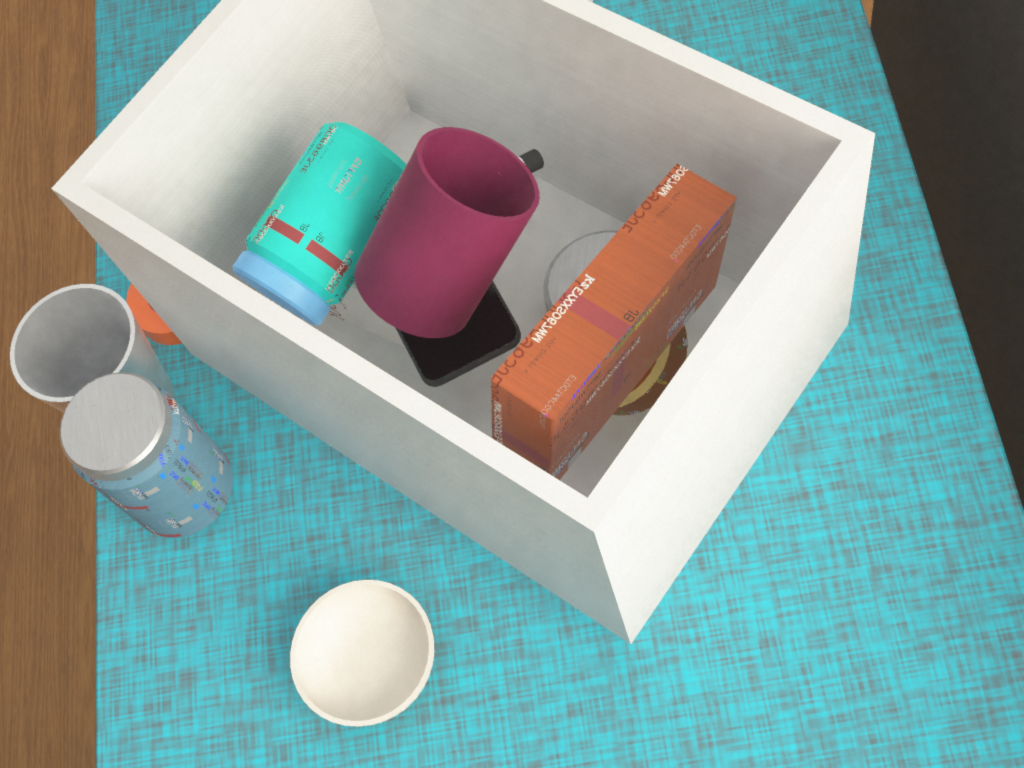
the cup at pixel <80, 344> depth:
94.1cm
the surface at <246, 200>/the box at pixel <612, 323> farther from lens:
The surface at <246, 200>
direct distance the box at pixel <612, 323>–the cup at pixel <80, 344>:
41.4cm
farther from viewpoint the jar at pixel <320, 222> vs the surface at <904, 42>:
The surface at <904, 42>
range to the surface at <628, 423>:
90.2cm
